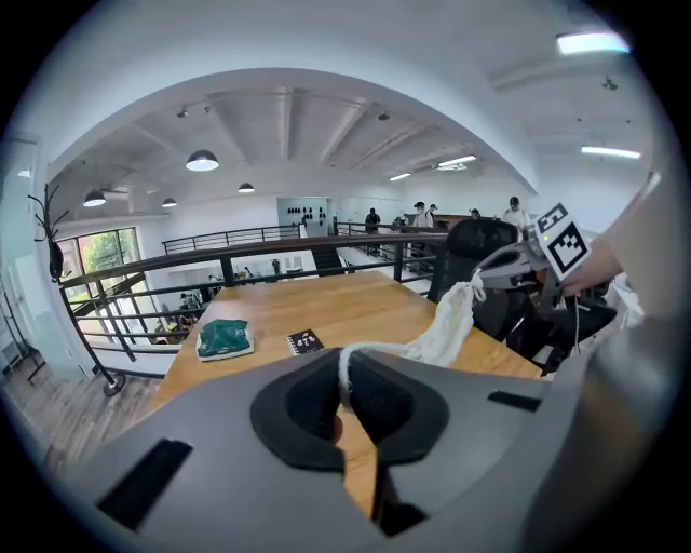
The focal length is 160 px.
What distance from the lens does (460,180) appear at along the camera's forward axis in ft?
14.38

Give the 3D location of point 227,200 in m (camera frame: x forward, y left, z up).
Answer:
(4.995, 4.287, 2.653)

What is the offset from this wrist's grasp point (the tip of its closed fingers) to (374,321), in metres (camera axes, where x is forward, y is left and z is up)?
(0.463, -0.107, -0.129)

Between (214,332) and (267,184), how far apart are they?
6.42 metres

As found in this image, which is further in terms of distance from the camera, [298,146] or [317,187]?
[317,187]

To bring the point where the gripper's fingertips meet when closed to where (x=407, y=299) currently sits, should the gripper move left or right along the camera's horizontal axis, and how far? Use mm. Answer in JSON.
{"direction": "right", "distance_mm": 296}

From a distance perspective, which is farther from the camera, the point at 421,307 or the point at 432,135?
the point at 432,135

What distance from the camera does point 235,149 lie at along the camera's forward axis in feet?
11.58

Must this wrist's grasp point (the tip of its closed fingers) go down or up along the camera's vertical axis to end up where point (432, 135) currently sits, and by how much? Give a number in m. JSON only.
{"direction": "up", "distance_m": 3.687}

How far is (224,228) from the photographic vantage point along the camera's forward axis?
17.340 feet

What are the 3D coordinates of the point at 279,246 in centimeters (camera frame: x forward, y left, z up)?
(97.3, 39.9, 15.6)

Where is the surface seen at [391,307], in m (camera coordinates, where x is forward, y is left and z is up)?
(0.664, -0.206, -0.152)

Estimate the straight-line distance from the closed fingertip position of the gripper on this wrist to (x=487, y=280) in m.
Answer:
0.25

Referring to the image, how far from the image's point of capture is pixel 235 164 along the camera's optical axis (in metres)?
4.50

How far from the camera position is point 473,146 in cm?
307.8

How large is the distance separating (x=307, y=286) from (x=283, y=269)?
6144 millimetres

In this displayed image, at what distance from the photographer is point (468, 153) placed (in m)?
3.54

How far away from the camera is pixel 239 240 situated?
221.81 inches

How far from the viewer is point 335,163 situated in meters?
5.74

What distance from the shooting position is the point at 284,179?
5417mm

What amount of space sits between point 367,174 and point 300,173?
2.79 m

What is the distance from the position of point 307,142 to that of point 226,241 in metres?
4.62

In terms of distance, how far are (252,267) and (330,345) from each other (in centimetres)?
685.0

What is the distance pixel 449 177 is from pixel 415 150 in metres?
1.63

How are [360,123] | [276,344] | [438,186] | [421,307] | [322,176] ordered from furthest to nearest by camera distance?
[322,176]
[438,186]
[360,123]
[421,307]
[276,344]

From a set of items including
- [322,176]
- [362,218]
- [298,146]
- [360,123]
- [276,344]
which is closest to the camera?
[276,344]

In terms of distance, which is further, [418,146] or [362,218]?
[362,218]
